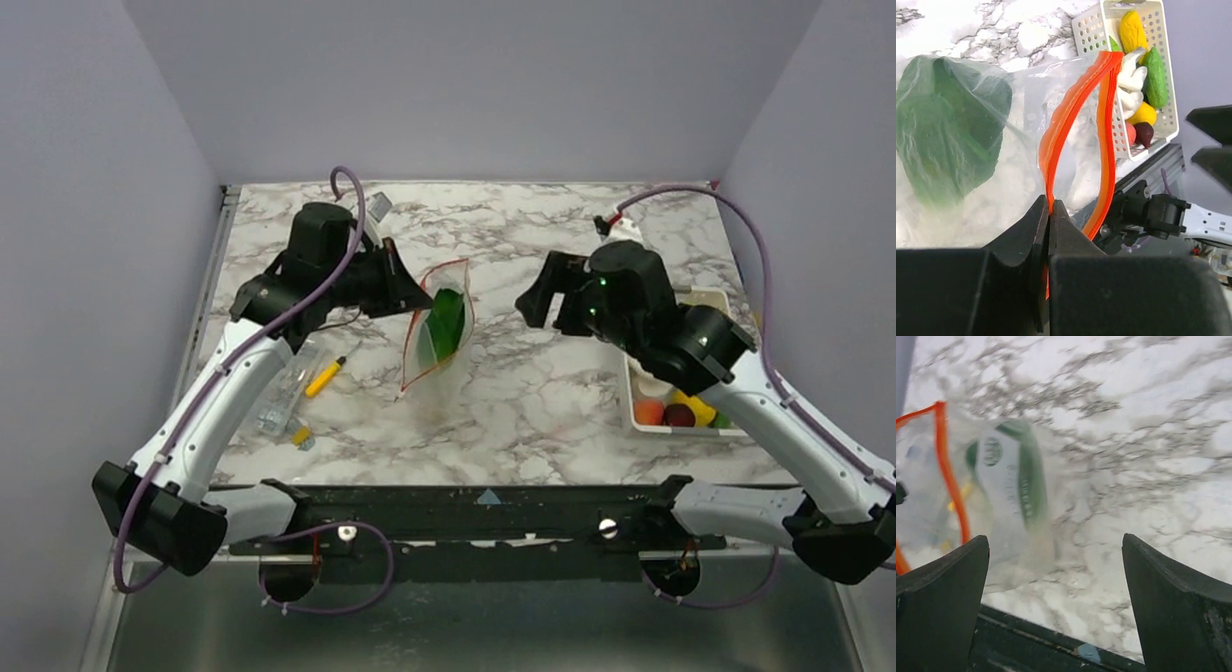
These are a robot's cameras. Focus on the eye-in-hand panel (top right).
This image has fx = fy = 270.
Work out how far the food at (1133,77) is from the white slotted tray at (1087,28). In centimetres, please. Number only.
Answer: 12.1
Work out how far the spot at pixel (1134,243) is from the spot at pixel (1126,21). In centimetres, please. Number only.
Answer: 50.6
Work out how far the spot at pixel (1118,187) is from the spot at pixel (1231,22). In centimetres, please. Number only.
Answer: 44.2
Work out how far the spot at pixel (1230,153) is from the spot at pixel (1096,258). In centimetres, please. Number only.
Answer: 19.5
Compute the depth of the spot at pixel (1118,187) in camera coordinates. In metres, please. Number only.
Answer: 0.640
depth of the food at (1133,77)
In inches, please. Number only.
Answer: 20.4
